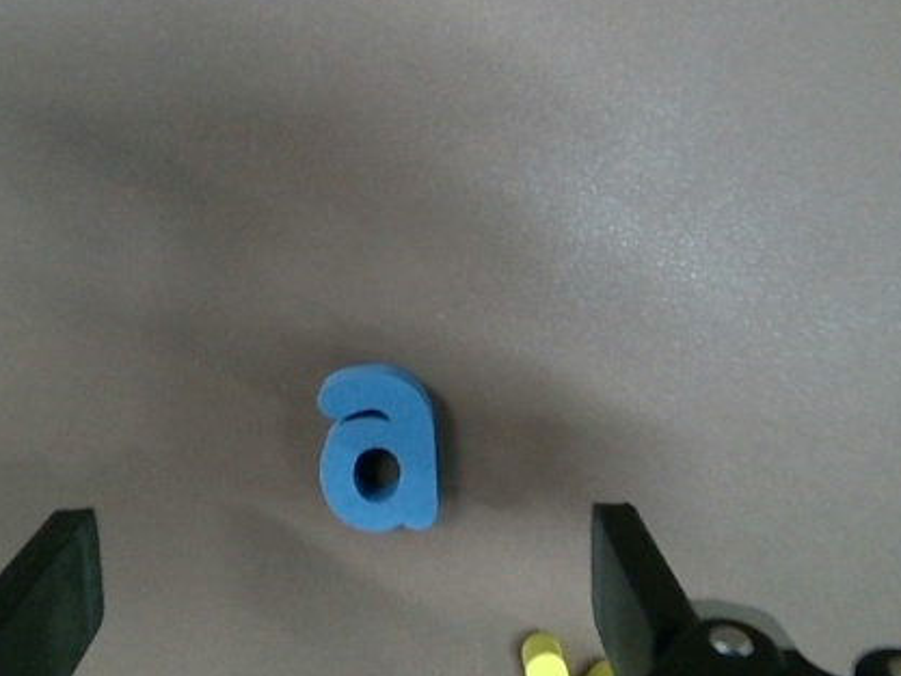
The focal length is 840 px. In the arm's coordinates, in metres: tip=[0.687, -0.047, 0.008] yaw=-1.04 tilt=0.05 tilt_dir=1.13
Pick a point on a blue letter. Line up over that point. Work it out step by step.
Blue letter: pixel (377, 404)
Where the gripper would land: (348, 509)
Gap right in the image ≈ 0.005 m
Gap up in the image ≈ 0.021 m
Image right, in the arm's axes = (cos(yaw), sin(yaw)) = (cos(-1.04), sin(-1.04)) = (0.506, -0.862)
Image up, in the arm's axes = (-sin(yaw), cos(yaw)) = (0.862, 0.506)
Move = gap right * image right + gap up * image up = 0.005 * (0.506, -0.862) + 0.021 * (0.862, 0.506) = (0.021, 0.006) m
Target = tip + move = (0.687, -0.047) + (0.021, 0.006) = (0.708, -0.041) m
Length of the move = sqrt(0.021^2 + 0.006^2) = 0.022 m
Lined up before moving (within 0.02 m)? 0.022 >= 0.02, so no
